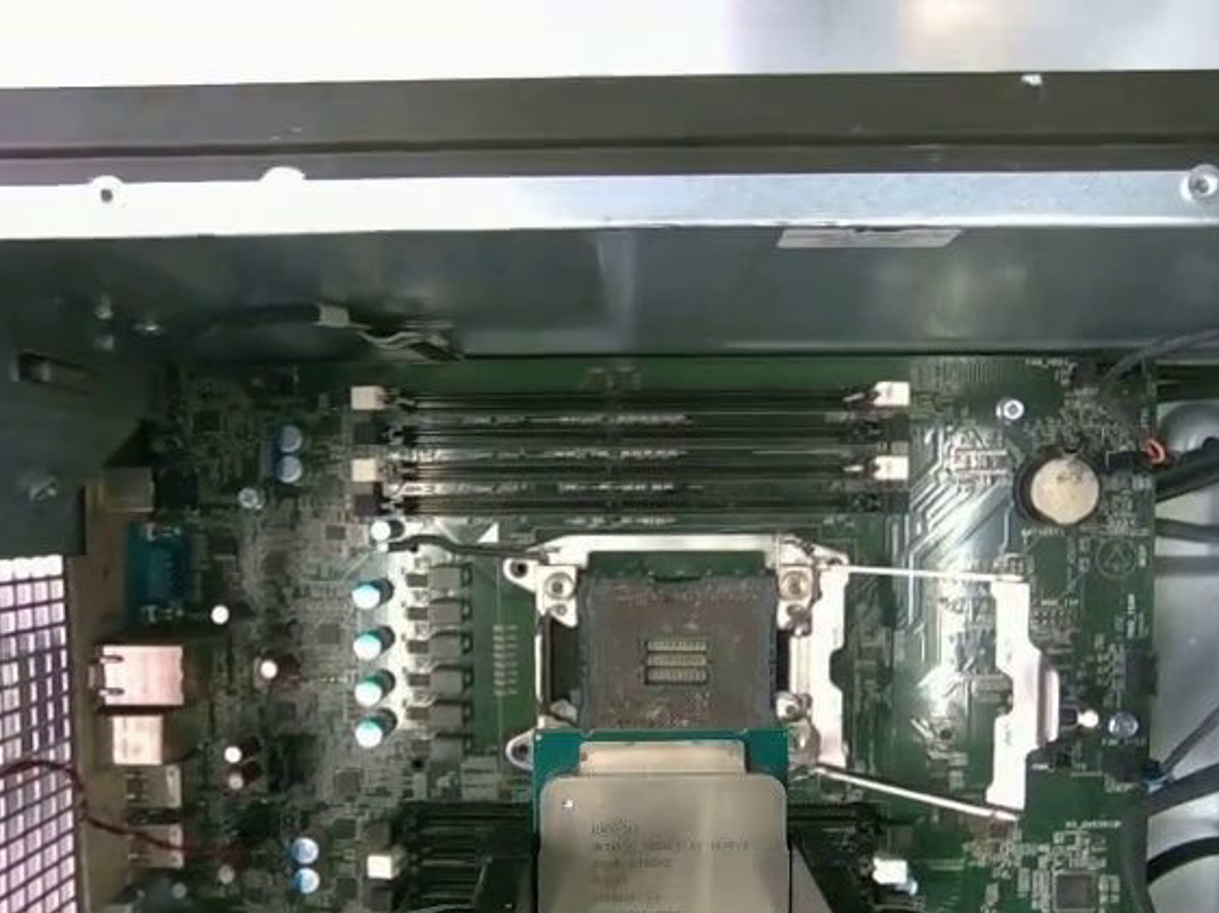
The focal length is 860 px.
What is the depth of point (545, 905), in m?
0.14
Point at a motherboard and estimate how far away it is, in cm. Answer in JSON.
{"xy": [964, 497], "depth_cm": 25.8}
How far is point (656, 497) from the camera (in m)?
0.26
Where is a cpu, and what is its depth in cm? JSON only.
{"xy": [664, 885], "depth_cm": 14.4}
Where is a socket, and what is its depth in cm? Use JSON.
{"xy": [677, 643], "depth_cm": 25.9}
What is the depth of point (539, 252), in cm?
16.3
